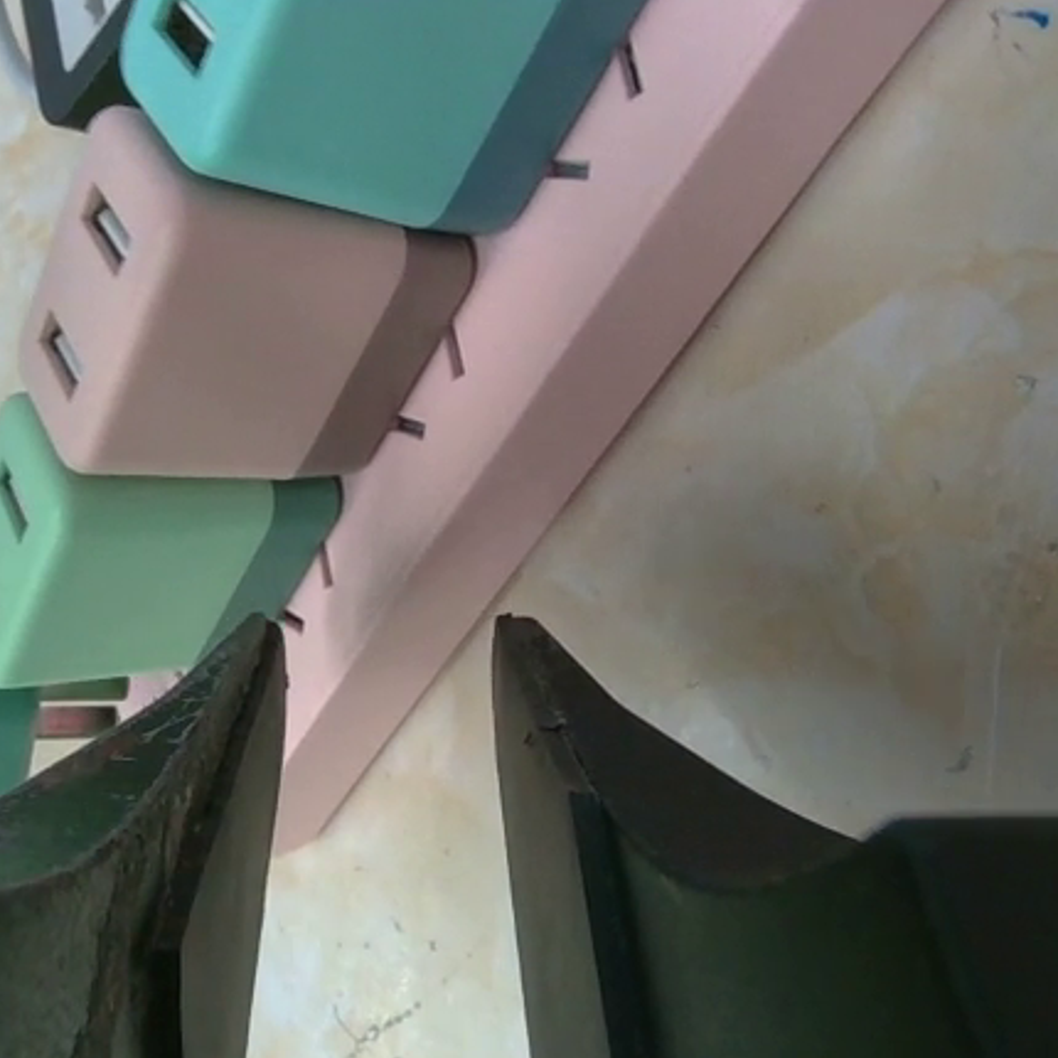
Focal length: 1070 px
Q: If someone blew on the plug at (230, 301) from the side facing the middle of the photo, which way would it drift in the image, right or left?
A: left
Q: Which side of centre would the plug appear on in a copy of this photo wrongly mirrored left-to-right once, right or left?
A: right
